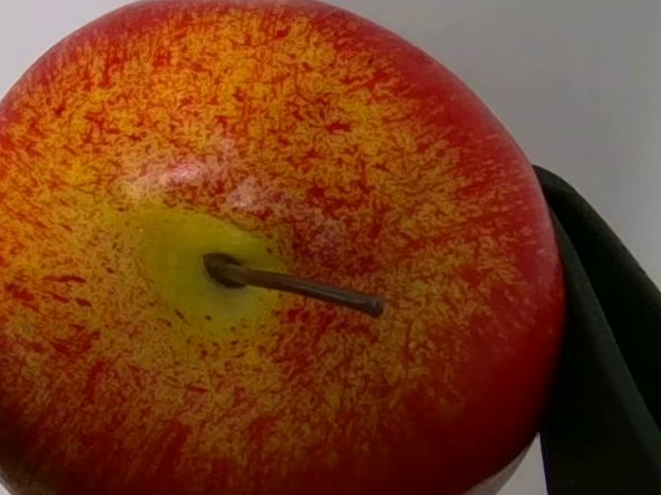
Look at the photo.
Is the spot at pixel column 522, row 49 more in the foreground than the spot at pixel column 36, row 335?
=> no
What distance is the spot at pixel column 157, row 438 from the camera at in metres? No need to be exact.
=> approx. 0.08 metres
The spot at pixel column 600, row 148 and the spot at pixel column 610, row 447: which one is nearer to the camera?
=> the spot at pixel column 610, row 447
I want to know how far the spot at pixel column 600, row 148 is from the spot at pixel column 152, row 382. Report lengths in metres. No need to be exact.
=> approx. 0.20 metres
What's the depth of the spot at pixel column 152, row 382 in this frame in metres? No need to be exact.
=> approx. 0.08 metres
